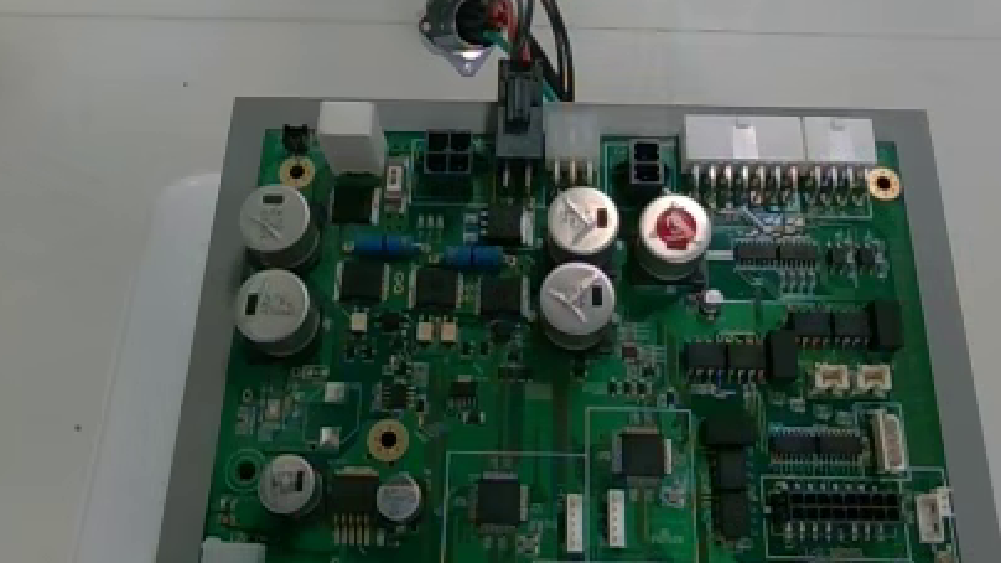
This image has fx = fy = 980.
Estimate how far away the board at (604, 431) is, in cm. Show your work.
Actual size ≈ 17.3 cm
Edge pixels: (219, 425), (940, 438)
Size in pixels = √((940 - 219)² + (438 - 425)²) = 721 px
Depth = focal length × actual size / size in pixels = 980 × 17.3 / 721 = 23.5 cm
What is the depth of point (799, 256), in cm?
25.1
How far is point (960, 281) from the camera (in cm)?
39.4
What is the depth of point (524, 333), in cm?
24.5
